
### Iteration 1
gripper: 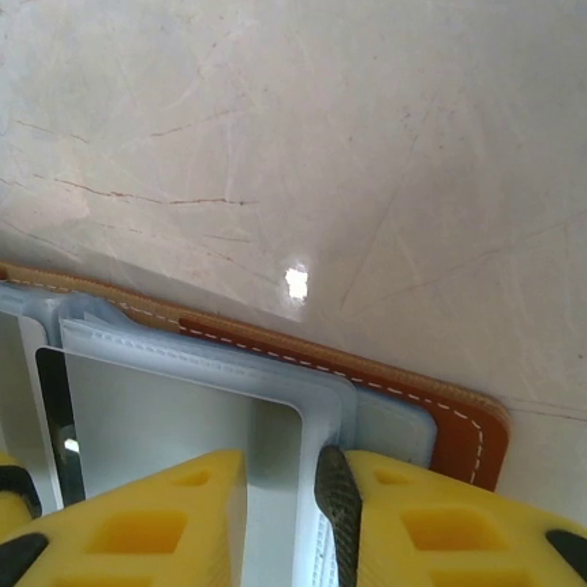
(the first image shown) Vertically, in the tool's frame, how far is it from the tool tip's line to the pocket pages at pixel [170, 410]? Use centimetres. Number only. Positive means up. 0.5

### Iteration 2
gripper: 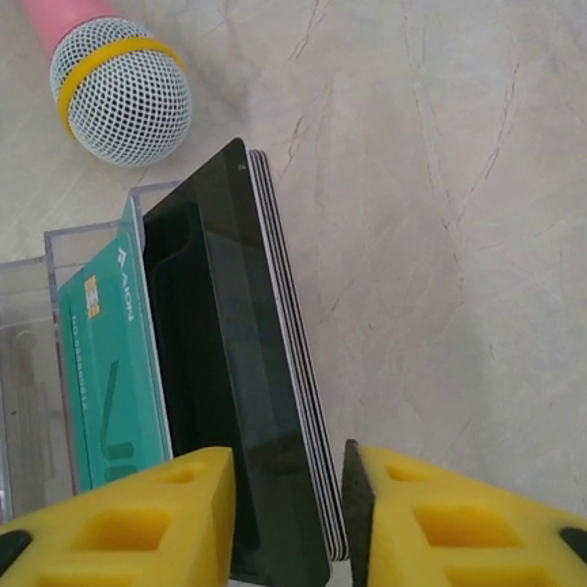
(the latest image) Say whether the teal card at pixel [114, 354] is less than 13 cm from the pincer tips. Yes
